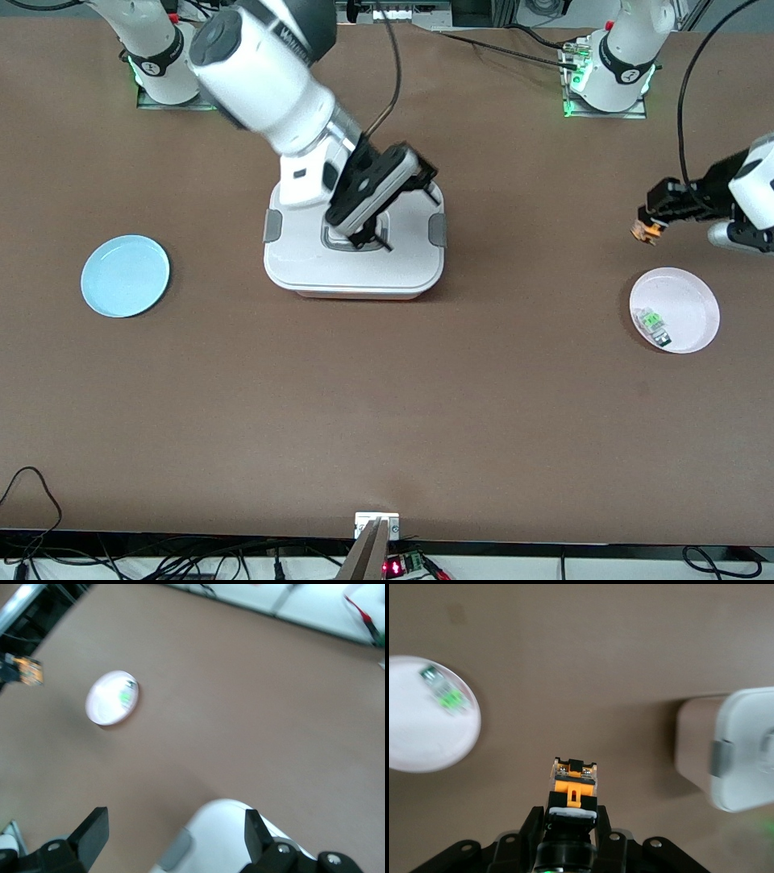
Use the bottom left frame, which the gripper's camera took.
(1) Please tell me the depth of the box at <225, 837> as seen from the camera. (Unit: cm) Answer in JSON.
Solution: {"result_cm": 31.6}
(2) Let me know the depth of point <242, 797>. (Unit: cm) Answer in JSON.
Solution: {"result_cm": 47.0}
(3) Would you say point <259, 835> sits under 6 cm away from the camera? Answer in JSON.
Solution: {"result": false}
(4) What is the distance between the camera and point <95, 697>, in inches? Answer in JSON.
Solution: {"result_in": 29.8}
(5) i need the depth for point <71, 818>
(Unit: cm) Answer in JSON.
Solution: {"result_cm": 62.9}
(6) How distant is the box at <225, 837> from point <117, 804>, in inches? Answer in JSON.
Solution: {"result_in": 14.3}
